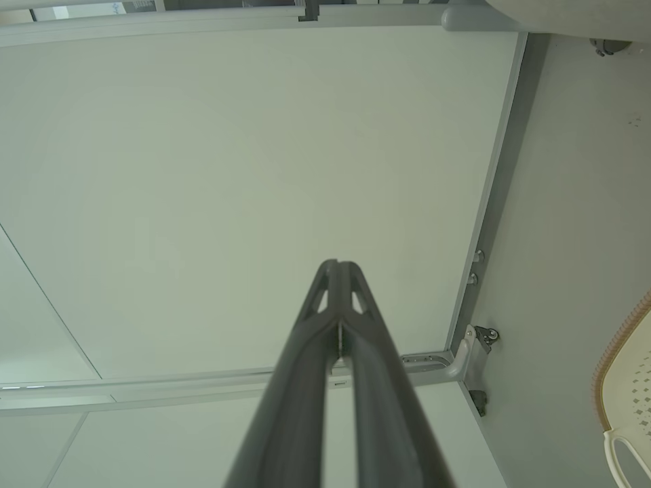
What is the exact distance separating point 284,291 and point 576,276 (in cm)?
68.0

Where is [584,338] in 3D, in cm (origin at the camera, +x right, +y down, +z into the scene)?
(49.8, 18.2, 62.2)

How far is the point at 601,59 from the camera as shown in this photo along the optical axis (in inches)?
20.68

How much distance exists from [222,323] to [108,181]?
1.605ft

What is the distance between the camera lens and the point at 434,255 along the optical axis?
905 mm

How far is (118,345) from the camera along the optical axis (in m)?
1.016

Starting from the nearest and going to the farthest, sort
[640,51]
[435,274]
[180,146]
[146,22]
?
[640,51]
[146,22]
[180,146]
[435,274]

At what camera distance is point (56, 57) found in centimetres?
60.2

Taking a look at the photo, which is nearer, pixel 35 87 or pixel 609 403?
pixel 609 403

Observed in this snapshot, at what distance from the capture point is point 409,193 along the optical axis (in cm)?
80.0

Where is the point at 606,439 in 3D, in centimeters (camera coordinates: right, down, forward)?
(34.2, 23.9, 38.7)

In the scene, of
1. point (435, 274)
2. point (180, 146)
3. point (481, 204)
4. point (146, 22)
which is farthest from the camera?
point (435, 274)

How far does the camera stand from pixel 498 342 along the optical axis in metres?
0.927

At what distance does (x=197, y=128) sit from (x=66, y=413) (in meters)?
0.961

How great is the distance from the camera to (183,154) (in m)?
0.716

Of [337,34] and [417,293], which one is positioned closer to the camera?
[337,34]

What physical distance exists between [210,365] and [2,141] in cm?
80.3

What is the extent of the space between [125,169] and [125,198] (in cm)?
7.4

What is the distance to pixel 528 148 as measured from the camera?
734mm

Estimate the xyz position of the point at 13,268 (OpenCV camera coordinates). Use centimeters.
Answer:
(-80.5, 6.4, 83.5)

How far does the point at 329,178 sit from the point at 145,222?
1.485ft

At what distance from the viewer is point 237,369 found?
3.638 feet
